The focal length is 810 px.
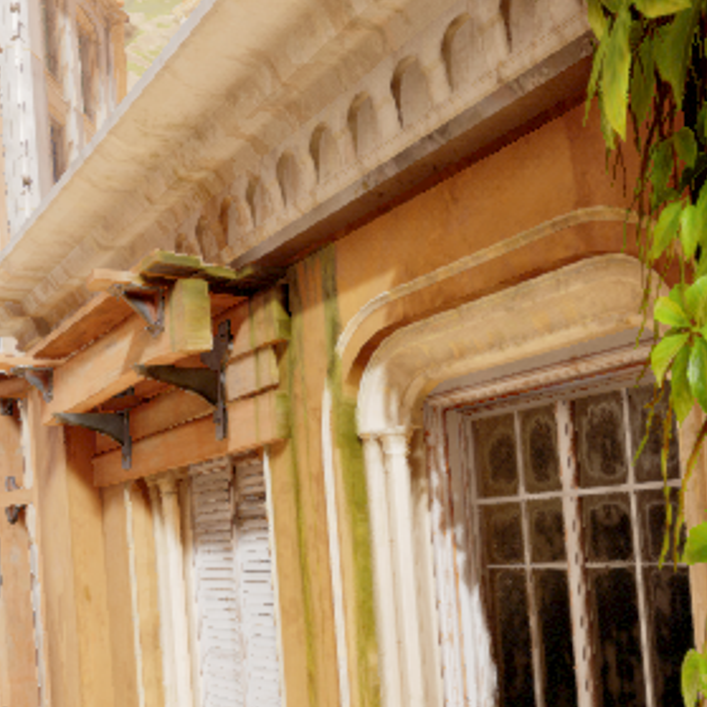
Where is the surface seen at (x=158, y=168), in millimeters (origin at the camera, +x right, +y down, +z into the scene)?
(-821, -754, 3794)

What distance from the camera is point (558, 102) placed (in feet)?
7.83

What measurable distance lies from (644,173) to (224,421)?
2604 mm

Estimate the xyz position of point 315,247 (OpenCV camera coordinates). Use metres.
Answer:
(-0.14, -0.40, 3.40)

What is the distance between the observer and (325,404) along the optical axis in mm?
3279

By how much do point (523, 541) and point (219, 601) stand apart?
2.33 m

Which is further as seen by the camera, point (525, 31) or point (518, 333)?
point (518, 333)

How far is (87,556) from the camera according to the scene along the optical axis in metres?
5.26

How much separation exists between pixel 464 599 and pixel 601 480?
0.78 m

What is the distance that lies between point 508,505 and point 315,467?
82 centimetres

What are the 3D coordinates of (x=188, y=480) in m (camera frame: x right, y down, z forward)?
(-0.98, 0.79, 4.93)

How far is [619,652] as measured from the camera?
8.37 ft

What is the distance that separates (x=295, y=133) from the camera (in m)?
3.22

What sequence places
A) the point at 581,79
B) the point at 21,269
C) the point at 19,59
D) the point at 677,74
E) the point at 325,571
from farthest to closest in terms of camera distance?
the point at 19,59, the point at 21,269, the point at 325,571, the point at 581,79, the point at 677,74

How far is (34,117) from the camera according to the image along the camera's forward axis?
70.2 ft

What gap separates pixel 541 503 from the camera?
2.90 m

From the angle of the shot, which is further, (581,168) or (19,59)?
(19,59)

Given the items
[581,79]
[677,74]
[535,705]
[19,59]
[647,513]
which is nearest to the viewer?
[677,74]

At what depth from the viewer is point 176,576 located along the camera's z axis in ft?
15.8

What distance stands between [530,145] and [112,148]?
1906mm

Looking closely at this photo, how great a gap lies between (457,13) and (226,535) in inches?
119

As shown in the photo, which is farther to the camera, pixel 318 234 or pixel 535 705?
pixel 318 234

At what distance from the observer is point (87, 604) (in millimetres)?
5176
